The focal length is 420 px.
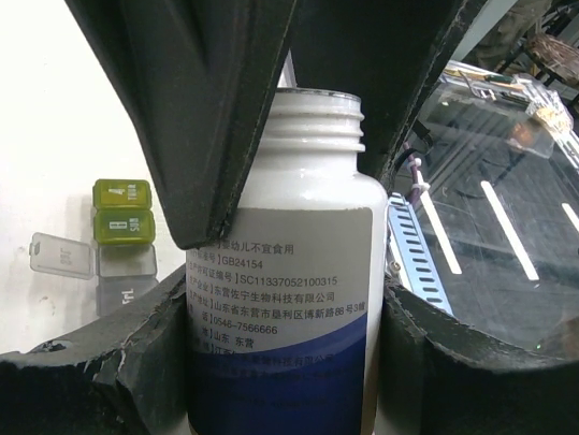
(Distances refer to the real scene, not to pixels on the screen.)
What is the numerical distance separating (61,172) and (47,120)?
2.43 inches

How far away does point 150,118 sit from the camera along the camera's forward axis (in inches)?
3.39

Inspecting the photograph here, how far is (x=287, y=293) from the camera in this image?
0.086 meters

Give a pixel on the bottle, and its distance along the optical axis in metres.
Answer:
(294, 182), 0.086 metres

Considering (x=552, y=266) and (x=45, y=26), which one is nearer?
(x=45, y=26)

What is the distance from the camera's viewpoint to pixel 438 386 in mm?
65

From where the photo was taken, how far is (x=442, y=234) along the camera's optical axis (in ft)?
1.528

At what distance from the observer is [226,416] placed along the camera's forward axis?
3.64 inches

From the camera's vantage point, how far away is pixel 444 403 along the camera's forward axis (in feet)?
0.208

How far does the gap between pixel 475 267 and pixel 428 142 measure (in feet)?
0.649

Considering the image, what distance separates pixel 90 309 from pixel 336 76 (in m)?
0.239

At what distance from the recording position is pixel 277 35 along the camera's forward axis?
6.7cm

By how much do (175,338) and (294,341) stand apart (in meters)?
0.030

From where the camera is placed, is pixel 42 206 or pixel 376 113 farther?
pixel 42 206

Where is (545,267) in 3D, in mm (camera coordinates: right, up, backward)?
(303, -60, -498)

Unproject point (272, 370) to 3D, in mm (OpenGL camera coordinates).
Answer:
(-4, -32, -88)

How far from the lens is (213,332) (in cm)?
9.2

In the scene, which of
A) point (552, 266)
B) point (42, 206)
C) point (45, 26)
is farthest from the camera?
point (552, 266)
